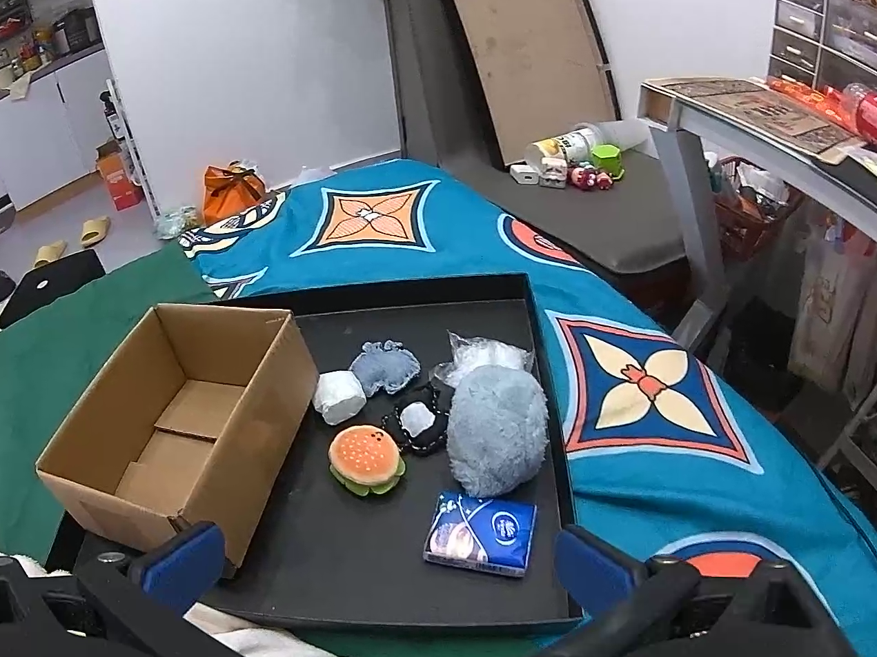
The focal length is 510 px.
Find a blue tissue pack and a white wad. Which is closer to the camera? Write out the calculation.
Blue tissue pack: at (481, 535), depth ≈ 33.7 cm
White wad: at (339, 395), depth ≈ 42.7 cm
Comparison: 33.7 < 42.7
Closer to the camera: blue tissue pack
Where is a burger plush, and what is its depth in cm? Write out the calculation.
Pixel: (365, 460)
Edges: (351, 427), (378, 495)
Size in pixels = √((378 - 351)² + (495 - 427)²) = 73 px
Physical size ≈ 5.7 cm
Distance = focal length × physical size / size in pixels = 510 × 5.7 / 73 = 39.8 cm
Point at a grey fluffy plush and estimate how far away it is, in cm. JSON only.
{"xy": [498, 431], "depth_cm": 33.8}
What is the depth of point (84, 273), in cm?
119.3
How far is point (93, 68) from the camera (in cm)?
185.5
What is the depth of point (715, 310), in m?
0.70
